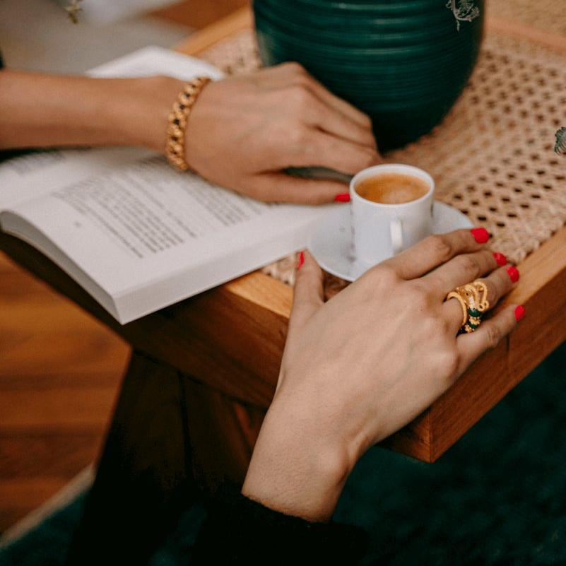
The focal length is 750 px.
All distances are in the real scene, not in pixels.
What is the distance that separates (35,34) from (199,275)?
7.28 feet

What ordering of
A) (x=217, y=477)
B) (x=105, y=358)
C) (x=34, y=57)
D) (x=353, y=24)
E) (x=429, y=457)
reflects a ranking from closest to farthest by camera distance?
(x=429, y=457)
(x=353, y=24)
(x=217, y=477)
(x=105, y=358)
(x=34, y=57)

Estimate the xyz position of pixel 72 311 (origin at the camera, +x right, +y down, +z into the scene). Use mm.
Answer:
(-436, 60, 1546)

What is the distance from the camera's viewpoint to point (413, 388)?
0.50 m

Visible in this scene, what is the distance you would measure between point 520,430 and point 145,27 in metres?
2.12

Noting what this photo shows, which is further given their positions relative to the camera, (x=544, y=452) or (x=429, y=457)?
(x=544, y=452)

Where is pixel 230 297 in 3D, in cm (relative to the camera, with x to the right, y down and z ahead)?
(-4, 1, 63)

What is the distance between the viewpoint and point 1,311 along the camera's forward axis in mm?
1535

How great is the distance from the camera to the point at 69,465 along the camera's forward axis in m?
1.21

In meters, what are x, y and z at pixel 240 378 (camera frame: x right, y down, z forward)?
(-0.04, 0.08, 0.66)

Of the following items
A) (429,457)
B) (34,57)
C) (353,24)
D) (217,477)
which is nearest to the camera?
(429,457)

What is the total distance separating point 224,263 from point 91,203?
6.3 inches

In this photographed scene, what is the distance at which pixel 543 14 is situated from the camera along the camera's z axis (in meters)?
0.96

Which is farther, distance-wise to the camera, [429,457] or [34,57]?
[34,57]

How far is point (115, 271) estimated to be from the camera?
0.62m

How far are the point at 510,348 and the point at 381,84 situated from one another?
273mm

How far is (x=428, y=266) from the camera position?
0.56 m

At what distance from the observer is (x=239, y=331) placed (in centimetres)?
63

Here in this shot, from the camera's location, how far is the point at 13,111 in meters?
0.76

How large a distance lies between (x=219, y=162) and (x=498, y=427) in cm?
45

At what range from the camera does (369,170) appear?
630 mm

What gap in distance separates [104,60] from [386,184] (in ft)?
6.41

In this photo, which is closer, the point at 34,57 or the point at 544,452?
the point at 544,452
